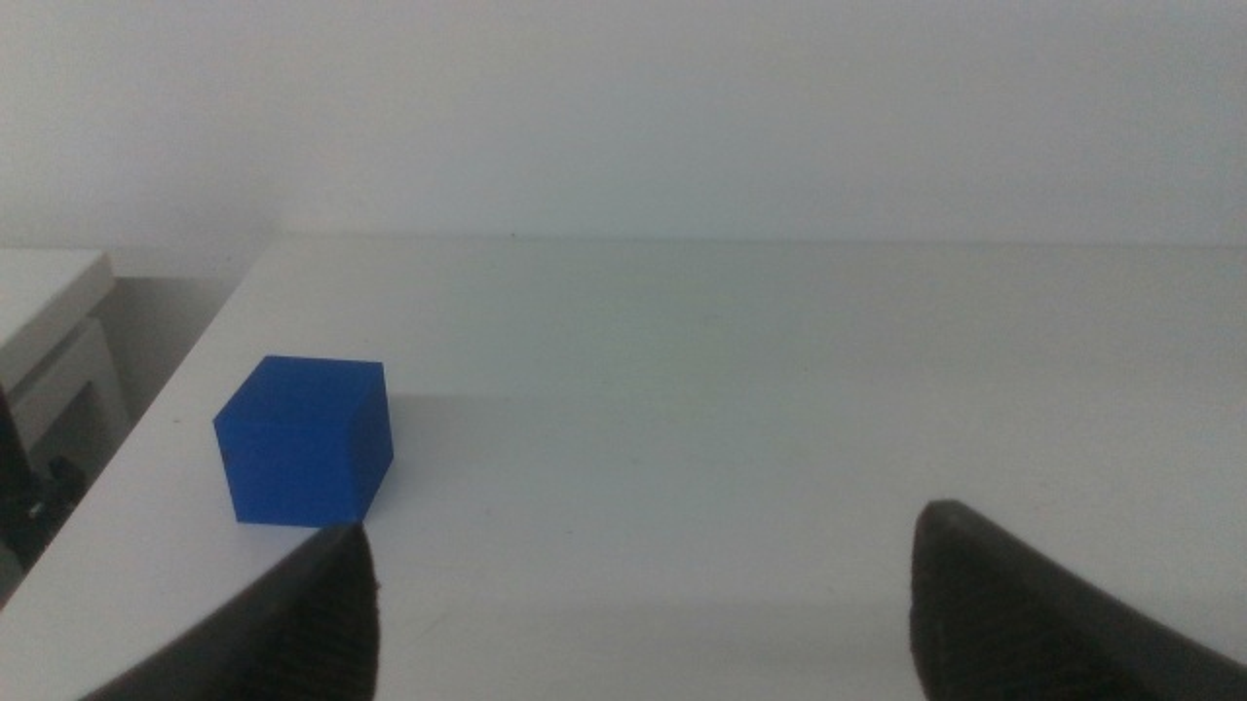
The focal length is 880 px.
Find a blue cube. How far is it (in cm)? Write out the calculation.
Pixel: (301, 421)
Opposite edges: (218, 436), (391, 447)
Size in pixels = √((391 - 218)² + (447 - 436)²) = 173 px
Physical size ≈ 7.2 cm
Distance from the camera = focal length · physical size / size in pixels = 880 · 7.2 / 173 = 36.6 cm
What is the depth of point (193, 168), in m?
0.609
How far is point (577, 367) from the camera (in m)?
0.482
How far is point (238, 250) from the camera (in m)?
0.639
